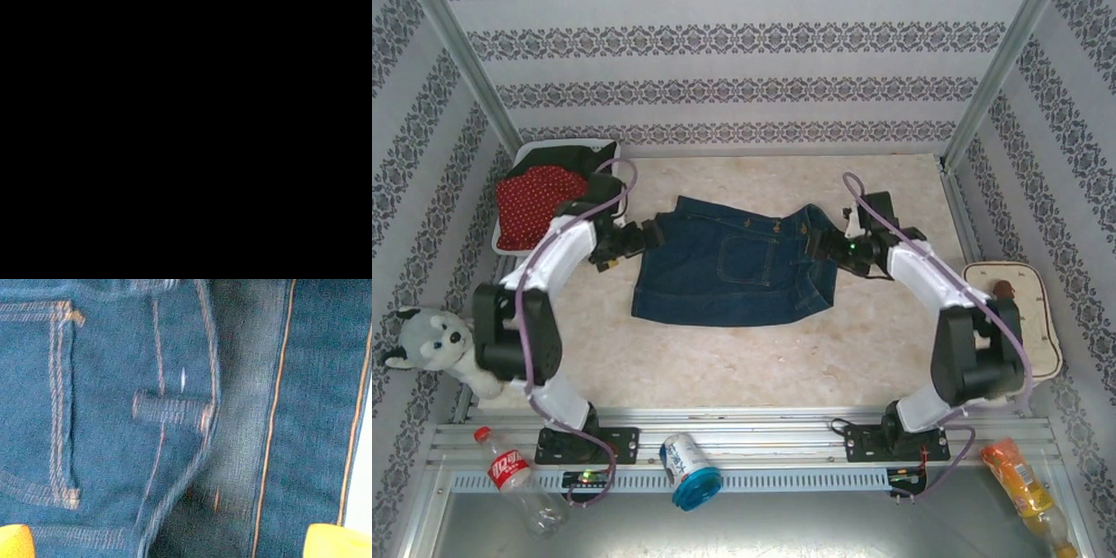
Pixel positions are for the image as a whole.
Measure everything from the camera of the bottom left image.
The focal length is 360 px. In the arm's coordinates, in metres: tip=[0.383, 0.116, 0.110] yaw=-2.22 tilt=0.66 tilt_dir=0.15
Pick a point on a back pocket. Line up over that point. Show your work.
Back pocket: at (13, 405)
Going straight down, the gripper lands at: (262, 474)
Offset right in the picture ≈ -0.181 m
Offset up in the picture ≈ 0.036 m
Picture right, in the arm's axes = (cos(yaw), sin(yaw)) = (cos(-2.22), sin(-2.22)) = (-0.605, -0.797)
Picture up, in the arm's axes = (-sin(yaw), cos(yaw)) = (0.797, -0.605)
Move = offset right · picture right + offset up · picture up = -0.181 · (-0.605, -0.797) + 0.036 · (0.797, -0.605) = (0.138, 0.122) m
New position = tip + move = (0.383, 0.116) + (0.138, 0.122) = (0.521, 0.238) m
Distance to move = √(0.138² + 0.122²) = 0.184 m
Lined up before moving (within 0.02 m)? 0.184 ≥ 0.02, so no
